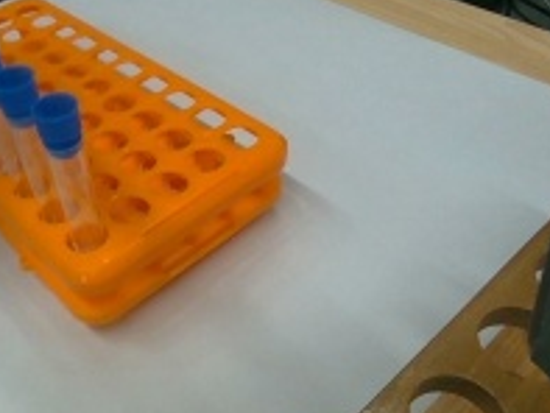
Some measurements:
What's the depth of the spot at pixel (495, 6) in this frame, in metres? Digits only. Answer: 1.712
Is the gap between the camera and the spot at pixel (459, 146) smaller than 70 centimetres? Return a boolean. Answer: True
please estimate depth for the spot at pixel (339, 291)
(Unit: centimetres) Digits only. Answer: 28.9
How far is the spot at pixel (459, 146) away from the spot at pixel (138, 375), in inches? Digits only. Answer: 8.7
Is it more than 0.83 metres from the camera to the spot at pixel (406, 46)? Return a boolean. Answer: False
